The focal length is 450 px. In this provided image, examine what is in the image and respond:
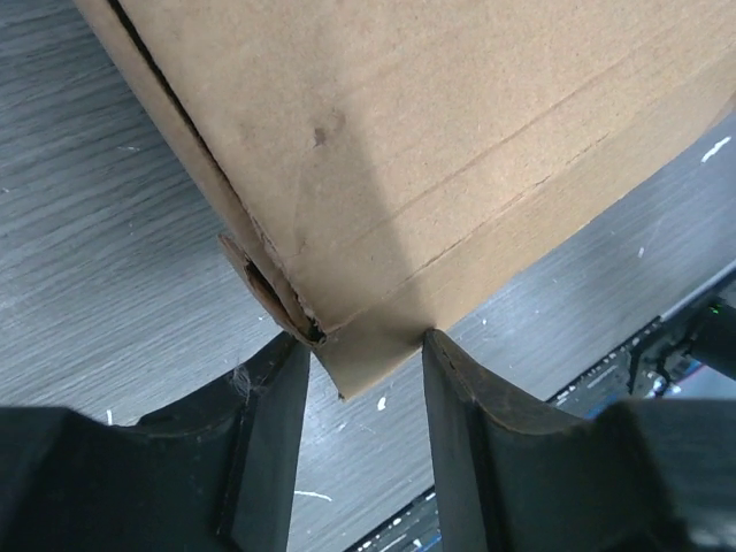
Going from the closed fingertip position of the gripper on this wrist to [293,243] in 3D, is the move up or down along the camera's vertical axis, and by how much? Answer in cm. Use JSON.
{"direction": "up", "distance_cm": 2.5}

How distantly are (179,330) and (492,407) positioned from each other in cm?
13.3

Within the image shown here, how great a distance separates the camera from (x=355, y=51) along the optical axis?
3.44 inches

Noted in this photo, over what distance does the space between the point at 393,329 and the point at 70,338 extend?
0.11m

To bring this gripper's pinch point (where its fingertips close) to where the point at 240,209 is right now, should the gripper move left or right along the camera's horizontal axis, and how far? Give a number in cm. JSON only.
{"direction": "left", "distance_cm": 2.4}

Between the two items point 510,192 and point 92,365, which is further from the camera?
point 92,365

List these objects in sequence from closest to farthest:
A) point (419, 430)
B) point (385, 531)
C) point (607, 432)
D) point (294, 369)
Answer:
point (607, 432) → point (294, 369) → point (419, 430) → point (385, 531)

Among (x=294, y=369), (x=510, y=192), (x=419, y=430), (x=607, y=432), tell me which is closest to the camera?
(x=607, y=432)

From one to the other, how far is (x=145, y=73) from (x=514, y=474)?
8.4 cm

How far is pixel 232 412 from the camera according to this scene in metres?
0.08

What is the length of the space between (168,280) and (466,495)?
13.1 cm

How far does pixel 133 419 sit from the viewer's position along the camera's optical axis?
17.9cm

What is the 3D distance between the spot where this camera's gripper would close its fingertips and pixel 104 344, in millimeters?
94

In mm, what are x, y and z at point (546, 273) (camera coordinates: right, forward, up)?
(113, 285, 3)

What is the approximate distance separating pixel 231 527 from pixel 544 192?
0.12 meters

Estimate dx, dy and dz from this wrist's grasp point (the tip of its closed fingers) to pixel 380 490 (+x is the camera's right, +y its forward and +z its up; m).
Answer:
(0.010, 0.148, -0.124)

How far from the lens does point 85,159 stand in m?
0.13

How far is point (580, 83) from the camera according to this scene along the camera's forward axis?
0.12 m

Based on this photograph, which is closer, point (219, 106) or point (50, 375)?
point (219, 106)

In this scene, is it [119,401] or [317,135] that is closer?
[317,135]

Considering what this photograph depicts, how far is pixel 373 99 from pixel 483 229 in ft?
0.17

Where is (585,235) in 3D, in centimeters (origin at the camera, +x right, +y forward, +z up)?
(14.1, 29.0, 2.8)

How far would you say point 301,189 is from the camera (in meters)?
0.09

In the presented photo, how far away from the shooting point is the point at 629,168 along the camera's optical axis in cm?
16.5

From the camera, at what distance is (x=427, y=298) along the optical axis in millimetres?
132

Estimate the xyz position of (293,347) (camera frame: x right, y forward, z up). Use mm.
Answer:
(-20, 118, -18)

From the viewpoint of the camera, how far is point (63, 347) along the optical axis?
0.504 feet
